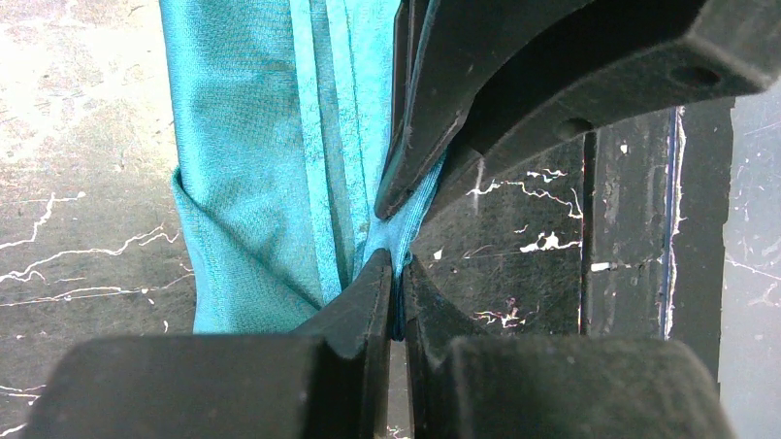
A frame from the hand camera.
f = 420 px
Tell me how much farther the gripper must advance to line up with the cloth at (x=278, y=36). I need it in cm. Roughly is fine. 9 centimeters from the fingertips.
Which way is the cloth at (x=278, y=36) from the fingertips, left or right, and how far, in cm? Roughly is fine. About 5 centimeters left.
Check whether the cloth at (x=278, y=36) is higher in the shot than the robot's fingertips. Yes.
